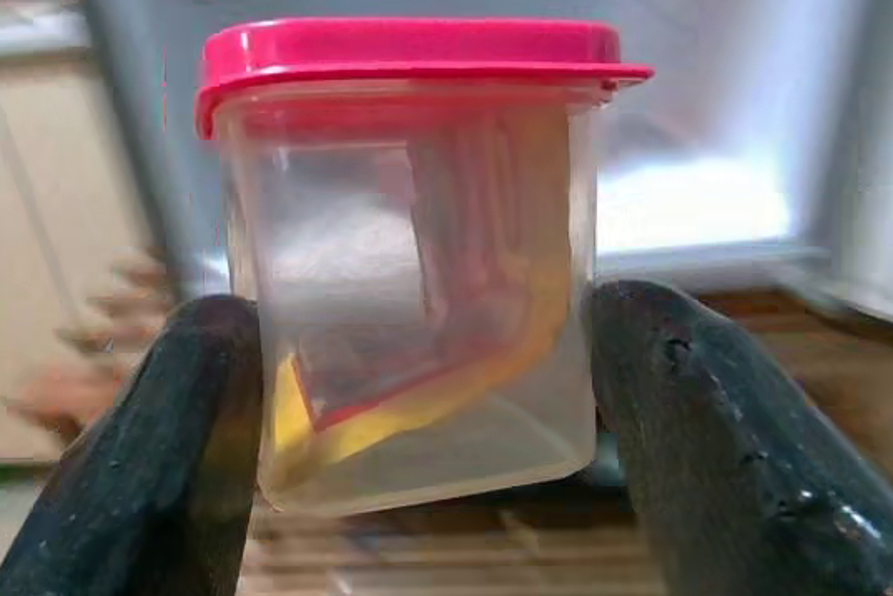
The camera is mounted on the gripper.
the container at (x=421, y=307) aperture needed (metres) = 0.06
